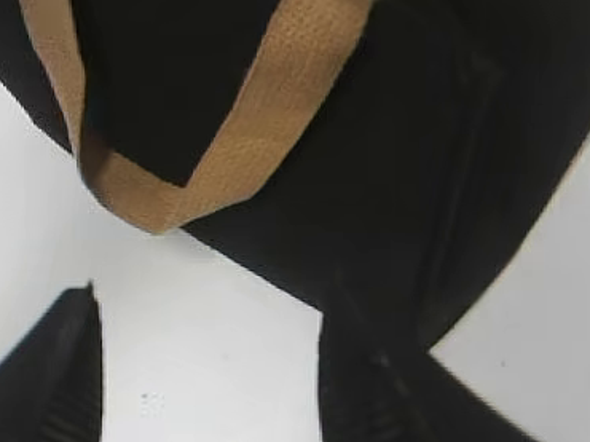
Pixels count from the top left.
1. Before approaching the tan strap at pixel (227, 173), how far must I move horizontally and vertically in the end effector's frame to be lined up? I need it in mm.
9 millimetres to the right; 49 millimetres down
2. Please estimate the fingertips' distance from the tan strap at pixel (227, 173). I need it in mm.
188 millimetres
